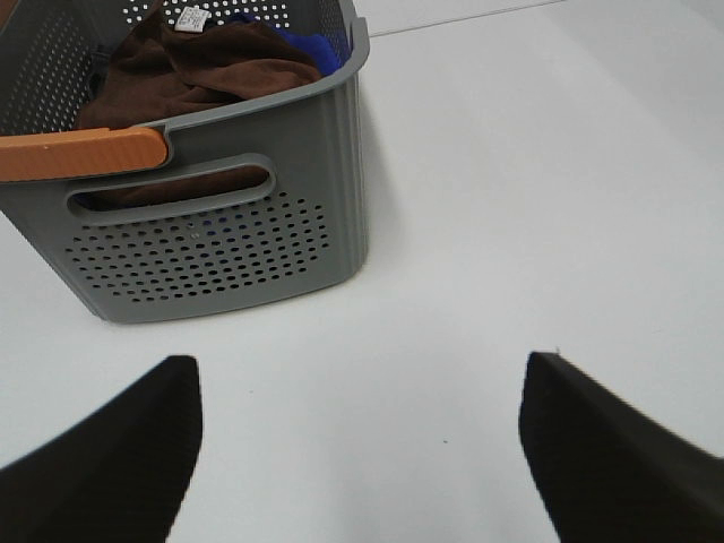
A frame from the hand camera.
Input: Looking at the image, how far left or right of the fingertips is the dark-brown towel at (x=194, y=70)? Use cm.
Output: Best guess: 14.1cm left.
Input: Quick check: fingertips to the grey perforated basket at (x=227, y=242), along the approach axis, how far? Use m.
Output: 0.249m.
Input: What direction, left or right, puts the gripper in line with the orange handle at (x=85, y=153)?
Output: Confirmed: left.
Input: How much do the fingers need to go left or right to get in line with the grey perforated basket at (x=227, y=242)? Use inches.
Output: 3.3in left or so.
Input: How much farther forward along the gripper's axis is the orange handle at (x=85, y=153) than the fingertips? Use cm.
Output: About 18.8cm, forward only.
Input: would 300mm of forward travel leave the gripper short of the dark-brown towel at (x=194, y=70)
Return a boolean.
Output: true
